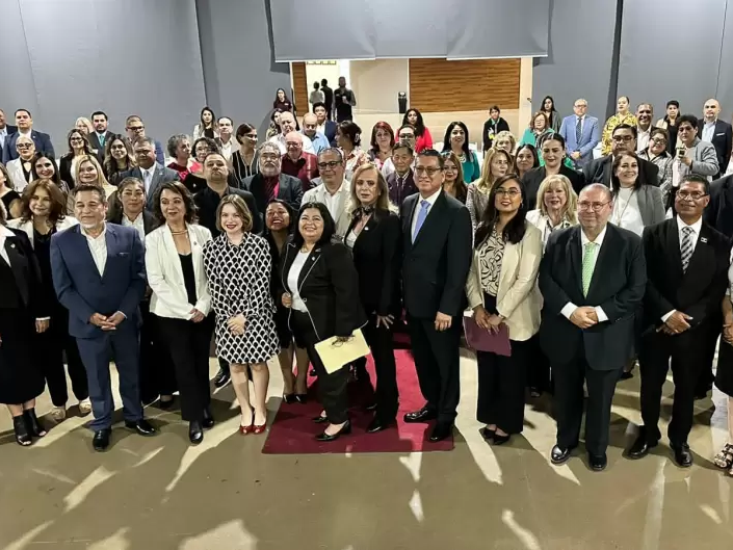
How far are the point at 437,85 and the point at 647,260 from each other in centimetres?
1428

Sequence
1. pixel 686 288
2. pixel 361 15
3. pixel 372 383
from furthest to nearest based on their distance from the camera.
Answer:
pixel 361 15
pixel 372 383
pixel 686 288

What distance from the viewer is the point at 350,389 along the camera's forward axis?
14.0 ft

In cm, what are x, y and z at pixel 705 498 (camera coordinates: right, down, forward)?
(170, 112, 299)

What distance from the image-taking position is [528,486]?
3.19 metres

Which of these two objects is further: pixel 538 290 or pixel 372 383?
pixel 372 383

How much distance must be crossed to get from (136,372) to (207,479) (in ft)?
2.73

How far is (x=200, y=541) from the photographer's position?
9.82 ft

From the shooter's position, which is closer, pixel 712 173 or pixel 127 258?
pixel 127 258

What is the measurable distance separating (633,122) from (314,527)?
6.58 metres

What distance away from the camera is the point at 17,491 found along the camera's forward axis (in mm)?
3454

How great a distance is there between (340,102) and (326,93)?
0.36 metres

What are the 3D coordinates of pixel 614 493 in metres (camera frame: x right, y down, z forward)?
(1.27, 1.12, 3.09)

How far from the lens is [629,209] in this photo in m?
3.79

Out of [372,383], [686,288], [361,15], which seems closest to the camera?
[686,288]

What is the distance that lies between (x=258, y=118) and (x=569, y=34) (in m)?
5.53

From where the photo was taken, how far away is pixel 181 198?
3470 millimetres

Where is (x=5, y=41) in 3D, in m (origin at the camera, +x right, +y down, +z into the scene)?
(-5.60, -3.64, 9.97)

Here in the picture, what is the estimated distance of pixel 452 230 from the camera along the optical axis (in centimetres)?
321

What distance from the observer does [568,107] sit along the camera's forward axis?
10.7 m

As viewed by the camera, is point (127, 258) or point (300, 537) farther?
point (127, 258)

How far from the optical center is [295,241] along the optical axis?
11.2 ft

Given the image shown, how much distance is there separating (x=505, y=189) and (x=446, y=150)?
256 cm
